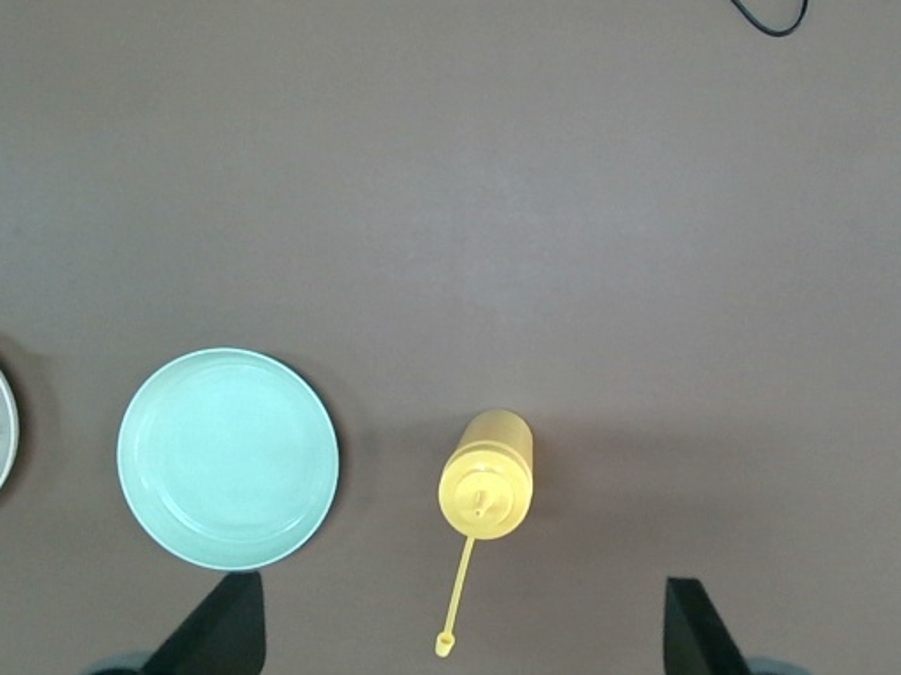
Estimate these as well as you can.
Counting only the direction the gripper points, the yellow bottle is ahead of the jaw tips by 28 cm.
